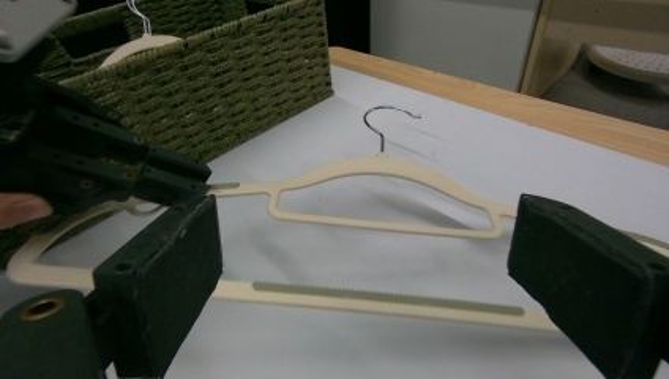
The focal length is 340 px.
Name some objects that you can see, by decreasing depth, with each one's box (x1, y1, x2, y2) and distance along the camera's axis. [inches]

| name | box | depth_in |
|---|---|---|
| beige clothes hanger | [101, 0, 181, 68] | 17.1 |
| green woven basket | [0, 0, 333, 267] | 12.9 |
| beige clothes hanger | [210, 106, 516, 238] | 10.0 |
| beige clothes hanger | [6, 202, 559, 332] | 7.3 |

